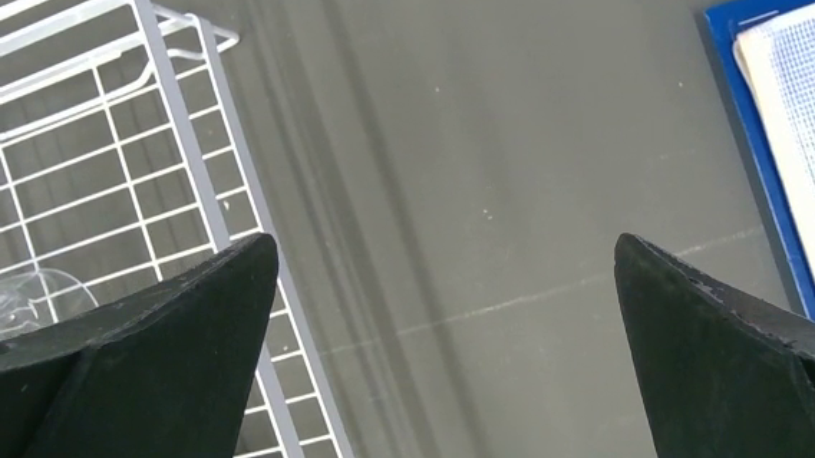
The lateral move that lines the hand up with the dish rack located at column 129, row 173 is 23 cm to the left.
